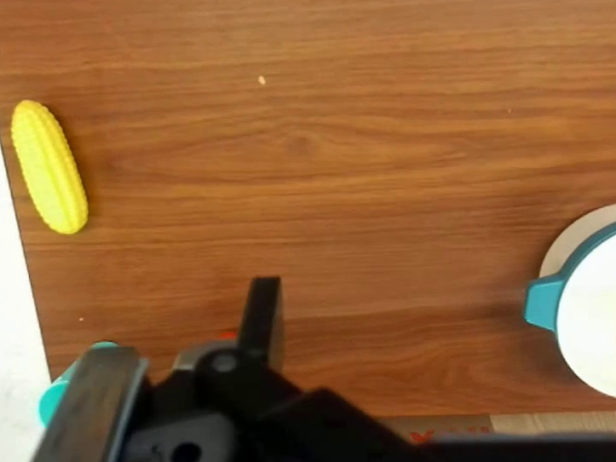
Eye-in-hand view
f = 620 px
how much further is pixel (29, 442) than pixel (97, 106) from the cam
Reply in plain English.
37.8 in behind.
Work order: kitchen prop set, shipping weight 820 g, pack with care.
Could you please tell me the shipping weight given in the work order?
The shipping weight given is 820 g.
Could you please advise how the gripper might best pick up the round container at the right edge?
Grip it gently by its teal handle
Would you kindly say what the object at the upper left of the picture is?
A corn cob
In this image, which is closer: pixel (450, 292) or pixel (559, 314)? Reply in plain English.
That's pixel (559, 314).
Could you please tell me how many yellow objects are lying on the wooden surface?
There is one yellow object on the wooden surface.
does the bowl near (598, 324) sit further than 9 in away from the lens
yes
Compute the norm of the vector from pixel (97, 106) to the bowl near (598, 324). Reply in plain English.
Just about 14.9 in.
